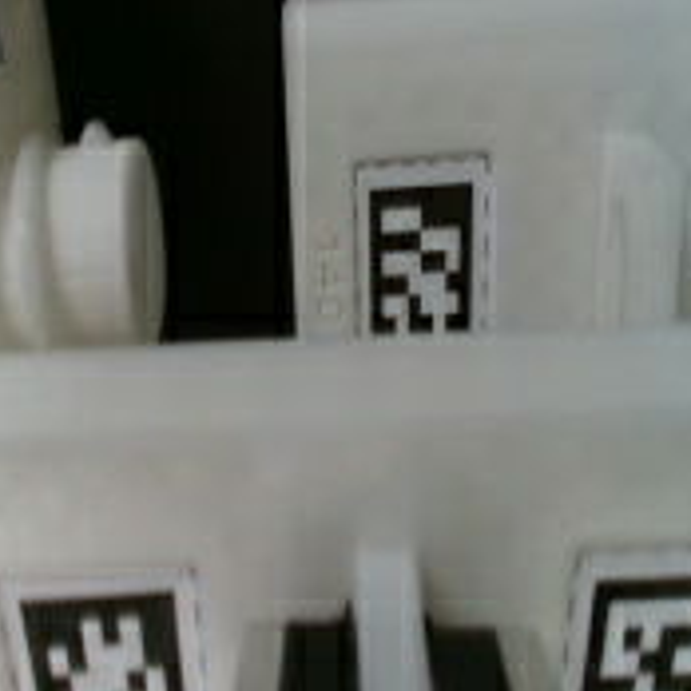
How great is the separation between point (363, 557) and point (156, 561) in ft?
0.080

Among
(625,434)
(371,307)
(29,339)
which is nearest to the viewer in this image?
(625,434)

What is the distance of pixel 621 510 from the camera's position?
7.4cm

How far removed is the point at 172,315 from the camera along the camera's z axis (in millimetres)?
134

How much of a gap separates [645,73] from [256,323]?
8.0 cm

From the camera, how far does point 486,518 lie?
0.242 ft

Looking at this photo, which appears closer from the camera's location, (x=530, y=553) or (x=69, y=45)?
(x=530, y=553)

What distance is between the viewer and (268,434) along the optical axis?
7.1cm

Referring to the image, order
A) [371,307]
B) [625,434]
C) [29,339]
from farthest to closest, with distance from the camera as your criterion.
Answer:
[371,307] → [29,339] → [625,434]

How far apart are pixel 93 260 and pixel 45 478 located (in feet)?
0.087

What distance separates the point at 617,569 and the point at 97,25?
0.347 feet

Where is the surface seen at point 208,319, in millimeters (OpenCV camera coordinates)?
(-29, -3, 134)

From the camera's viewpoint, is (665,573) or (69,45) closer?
(665,573)

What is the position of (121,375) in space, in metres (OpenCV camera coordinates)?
(-0.027, 0.002, 0.075)

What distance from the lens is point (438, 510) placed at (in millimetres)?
73

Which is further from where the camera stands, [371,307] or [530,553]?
[371,307]

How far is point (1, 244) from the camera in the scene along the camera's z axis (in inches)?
3.60

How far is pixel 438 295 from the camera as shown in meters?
0.117

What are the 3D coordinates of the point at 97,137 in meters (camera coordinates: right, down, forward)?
(-0.040, -0.019, 0.102)

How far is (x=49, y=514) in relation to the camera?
73 mm

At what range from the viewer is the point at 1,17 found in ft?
0.344
